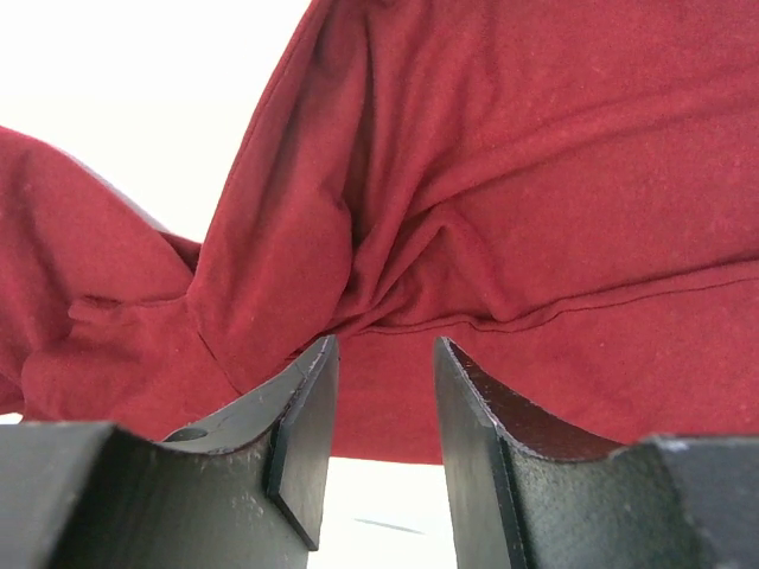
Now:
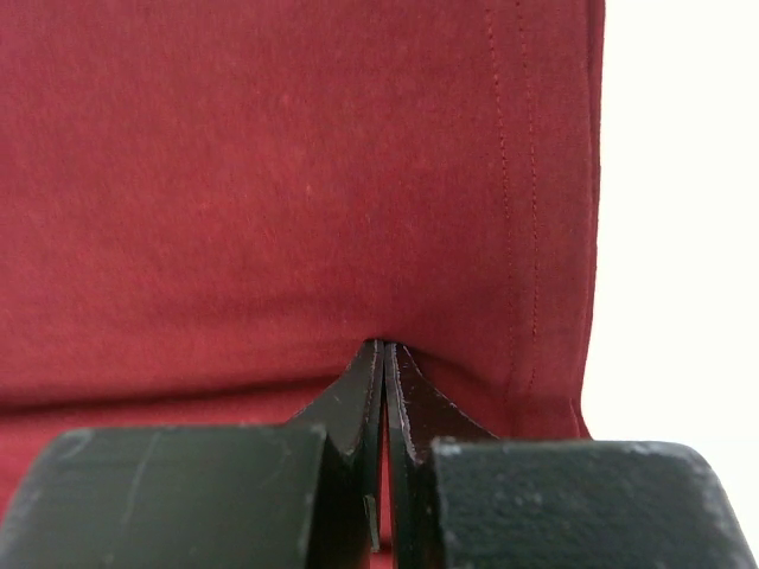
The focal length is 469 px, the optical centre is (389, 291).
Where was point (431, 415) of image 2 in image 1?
on the gripper
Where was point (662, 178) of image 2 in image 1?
out of view
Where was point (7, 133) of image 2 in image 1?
out of view
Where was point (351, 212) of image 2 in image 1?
out of view
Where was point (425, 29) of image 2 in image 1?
out of view
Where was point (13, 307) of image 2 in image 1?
out of view
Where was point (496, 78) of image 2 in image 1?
out of view
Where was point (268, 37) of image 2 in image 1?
out of view
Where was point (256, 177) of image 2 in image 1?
out of view
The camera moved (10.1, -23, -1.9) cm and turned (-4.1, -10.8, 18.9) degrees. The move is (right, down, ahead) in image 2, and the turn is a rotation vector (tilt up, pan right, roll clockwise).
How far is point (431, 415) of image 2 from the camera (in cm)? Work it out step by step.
Same point in image 1: it moves with the camera, so can't triangulate
Depth ≈ 8.6 cm
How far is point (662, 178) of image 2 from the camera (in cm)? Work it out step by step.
Same point in image 1: out of view, so can't triangulate
Depth ≈ 11.2 cm
